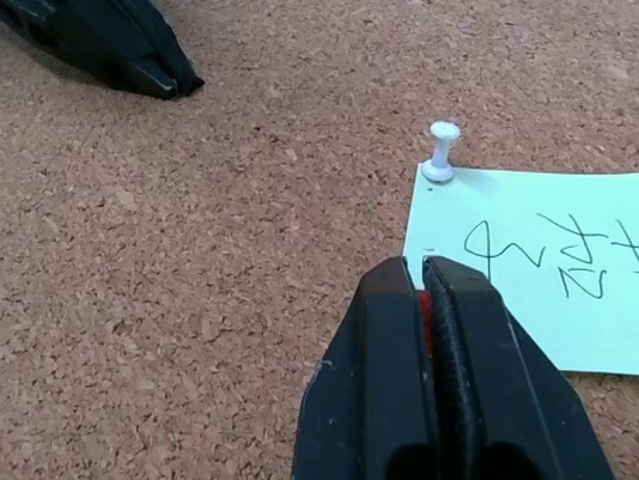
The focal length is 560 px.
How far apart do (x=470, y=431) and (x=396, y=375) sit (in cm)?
1.0

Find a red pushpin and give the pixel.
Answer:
(428, 332)

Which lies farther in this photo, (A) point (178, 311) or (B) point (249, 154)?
(B) point (249, 154)

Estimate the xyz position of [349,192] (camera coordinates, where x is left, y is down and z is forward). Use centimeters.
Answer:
(-0.7, -1.1, 13.0)

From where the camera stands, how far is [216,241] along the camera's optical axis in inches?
4.93

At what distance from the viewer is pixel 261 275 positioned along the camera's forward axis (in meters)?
0.118

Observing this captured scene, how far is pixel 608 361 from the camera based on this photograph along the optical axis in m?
0.097

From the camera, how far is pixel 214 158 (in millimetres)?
141

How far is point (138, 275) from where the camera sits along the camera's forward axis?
0.399 ft

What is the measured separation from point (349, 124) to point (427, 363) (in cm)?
8.9

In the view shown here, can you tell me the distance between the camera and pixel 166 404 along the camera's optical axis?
0.104m

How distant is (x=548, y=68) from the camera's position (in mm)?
150

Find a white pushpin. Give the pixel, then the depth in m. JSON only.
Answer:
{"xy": [442, 151], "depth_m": 0.124}

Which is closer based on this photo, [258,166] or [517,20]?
[258,166]

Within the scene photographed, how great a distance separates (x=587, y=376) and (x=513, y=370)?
4.2 cm

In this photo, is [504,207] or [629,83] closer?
[504,207]

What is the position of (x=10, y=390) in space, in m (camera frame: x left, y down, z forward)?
(0.058, 0.028, 0.109)

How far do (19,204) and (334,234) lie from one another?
0.078m

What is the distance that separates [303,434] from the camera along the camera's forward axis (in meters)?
0.063
